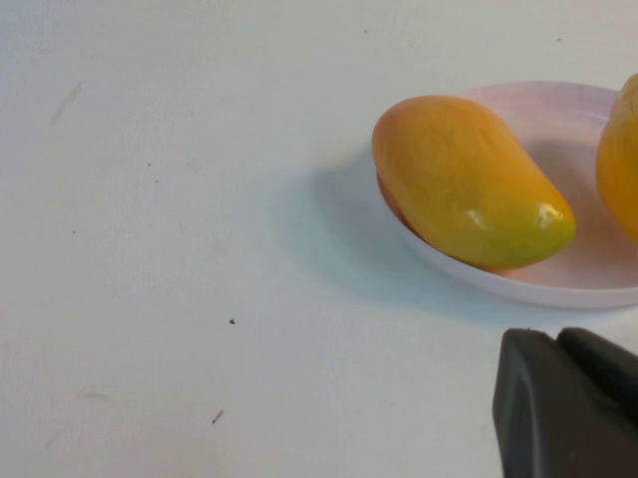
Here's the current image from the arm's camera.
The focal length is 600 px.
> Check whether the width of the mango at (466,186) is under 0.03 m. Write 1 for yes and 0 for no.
0
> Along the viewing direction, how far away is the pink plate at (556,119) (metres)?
0.383 m
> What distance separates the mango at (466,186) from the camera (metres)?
0.265 m
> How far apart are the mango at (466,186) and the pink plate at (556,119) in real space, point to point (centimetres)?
15.5 cm
